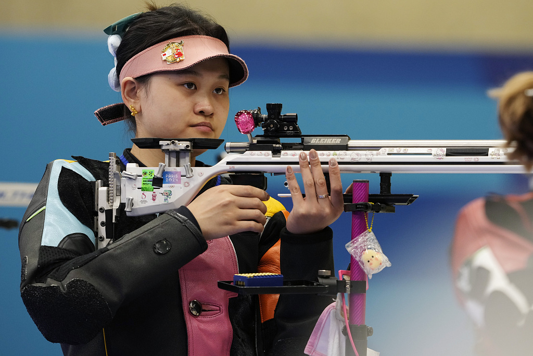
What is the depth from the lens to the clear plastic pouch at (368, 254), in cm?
822.7
